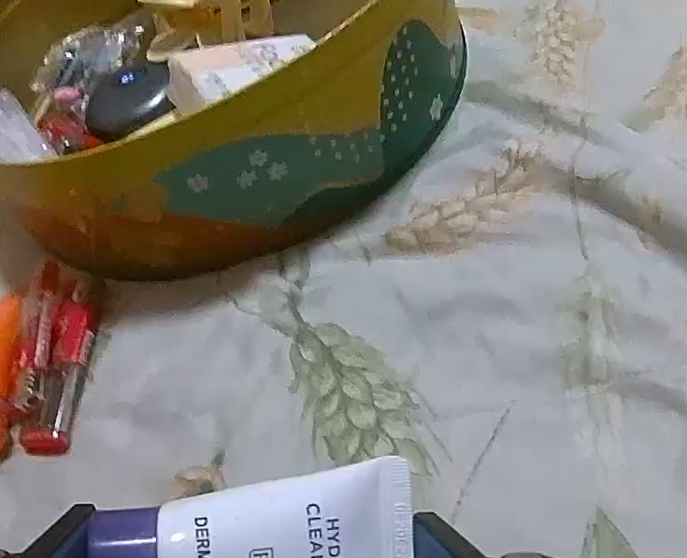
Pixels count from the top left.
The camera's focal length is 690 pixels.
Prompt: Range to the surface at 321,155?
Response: Roughly 271 millimetres.

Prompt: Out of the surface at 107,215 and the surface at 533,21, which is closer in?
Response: The surface at 107,215.

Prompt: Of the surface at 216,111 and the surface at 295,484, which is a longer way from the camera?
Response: The surface at 216,111.

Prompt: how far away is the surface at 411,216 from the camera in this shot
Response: Roughly 280 millimetres.

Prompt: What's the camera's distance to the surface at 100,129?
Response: Roughly 341 millimetres.

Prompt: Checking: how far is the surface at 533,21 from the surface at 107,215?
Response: Roughly 237 millimetres.

